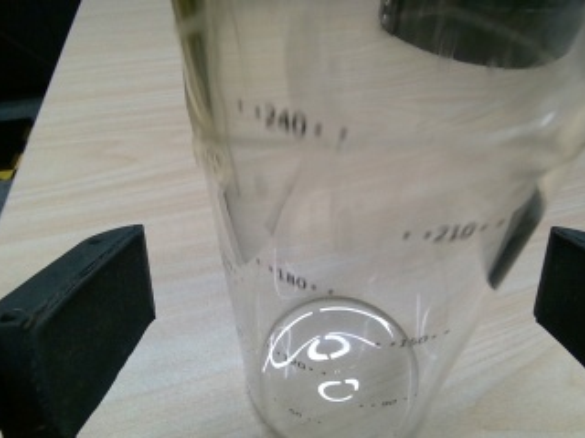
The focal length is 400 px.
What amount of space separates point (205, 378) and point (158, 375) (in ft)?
0.055

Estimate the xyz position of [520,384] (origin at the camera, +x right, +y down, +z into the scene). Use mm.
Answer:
(80, 58, 135)

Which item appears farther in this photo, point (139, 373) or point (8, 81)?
point (8, 81)

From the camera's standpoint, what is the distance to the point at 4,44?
1520 millimetres

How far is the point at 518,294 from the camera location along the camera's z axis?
6.42 inches

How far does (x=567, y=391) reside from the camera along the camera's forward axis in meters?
0.132

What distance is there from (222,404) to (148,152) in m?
0.150

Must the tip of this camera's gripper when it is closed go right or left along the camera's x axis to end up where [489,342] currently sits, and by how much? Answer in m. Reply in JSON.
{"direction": "right", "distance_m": 0.061}

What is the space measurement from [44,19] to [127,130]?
63.12 inches

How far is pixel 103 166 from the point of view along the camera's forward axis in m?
0.219

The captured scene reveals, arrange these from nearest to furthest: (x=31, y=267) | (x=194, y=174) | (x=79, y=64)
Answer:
1. (x=31, y=267)
2. (x=194, y=174)
3. (x=79, y=64)

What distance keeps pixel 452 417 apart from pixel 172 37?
359mm

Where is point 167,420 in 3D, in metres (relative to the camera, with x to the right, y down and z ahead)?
(-0.040, 0.066, 0.129)

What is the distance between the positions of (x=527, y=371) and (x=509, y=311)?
0.026 m

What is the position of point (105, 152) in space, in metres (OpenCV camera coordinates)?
(-0.106, -0.038, 0.228)

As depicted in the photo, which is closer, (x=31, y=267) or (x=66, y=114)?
(x=31, y=267)

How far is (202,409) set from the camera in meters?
0.132

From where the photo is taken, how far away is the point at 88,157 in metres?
0.225

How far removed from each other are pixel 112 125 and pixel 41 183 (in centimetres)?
6.0

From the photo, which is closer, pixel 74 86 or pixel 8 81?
pixel 74 86

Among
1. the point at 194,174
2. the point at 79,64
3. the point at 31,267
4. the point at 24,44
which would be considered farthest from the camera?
the point at 24,44

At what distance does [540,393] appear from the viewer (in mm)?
133

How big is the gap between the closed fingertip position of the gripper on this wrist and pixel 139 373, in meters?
0.086

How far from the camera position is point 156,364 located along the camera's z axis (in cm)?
14.3

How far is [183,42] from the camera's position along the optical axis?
1.085 feet

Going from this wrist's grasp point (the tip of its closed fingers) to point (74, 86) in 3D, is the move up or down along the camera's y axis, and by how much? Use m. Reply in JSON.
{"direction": "up", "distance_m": 0.102}

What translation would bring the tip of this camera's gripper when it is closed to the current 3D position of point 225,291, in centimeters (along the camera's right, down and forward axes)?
(-4.1, 2.2, 5.2)
